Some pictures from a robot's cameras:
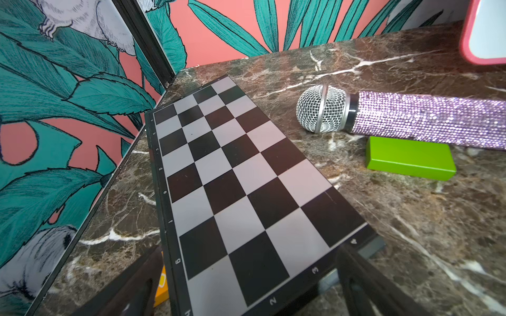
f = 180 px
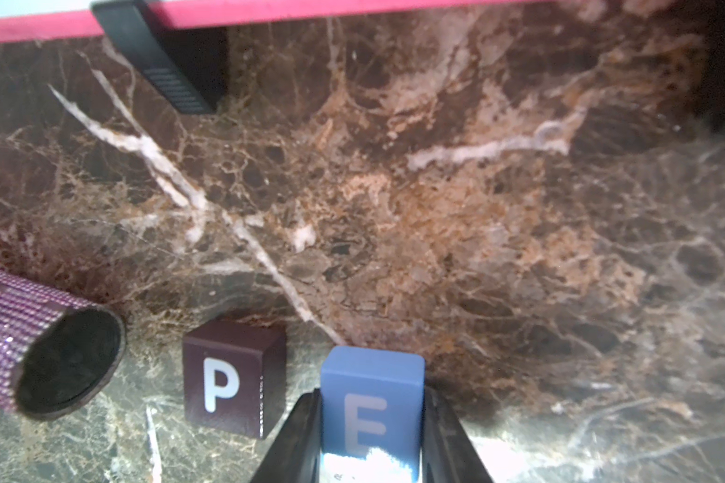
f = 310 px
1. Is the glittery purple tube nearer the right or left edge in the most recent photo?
left
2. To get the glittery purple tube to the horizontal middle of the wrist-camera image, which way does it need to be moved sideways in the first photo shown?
left
